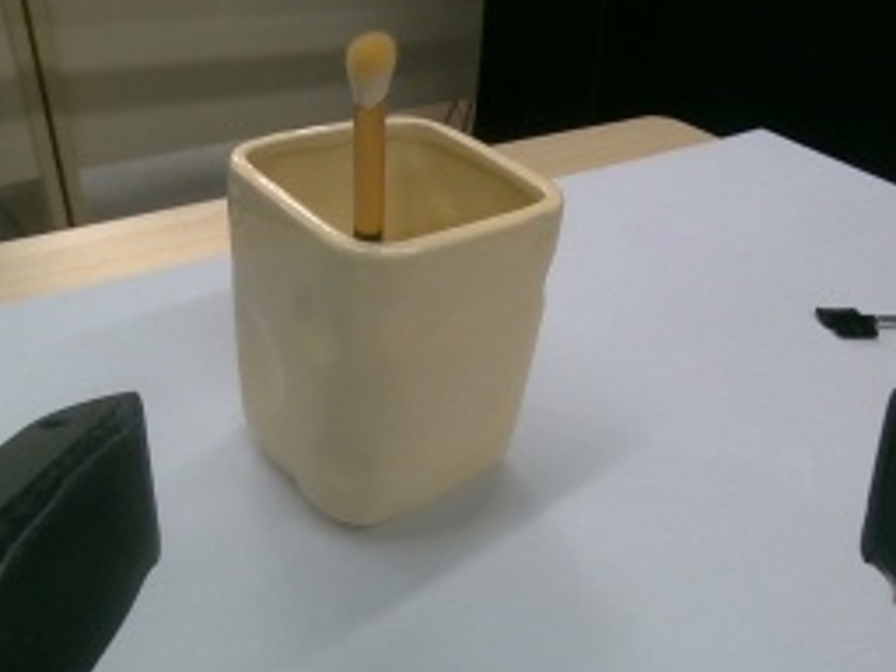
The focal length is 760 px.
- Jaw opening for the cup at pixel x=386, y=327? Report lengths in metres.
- About 0.099 metres across.
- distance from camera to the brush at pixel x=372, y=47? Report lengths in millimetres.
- It's 156 millimetres away.
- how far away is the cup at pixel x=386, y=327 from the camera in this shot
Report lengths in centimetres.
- That's 20.1 centimetres.
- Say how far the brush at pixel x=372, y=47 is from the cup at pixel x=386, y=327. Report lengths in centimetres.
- Around 7.1 centimetres, point to point.
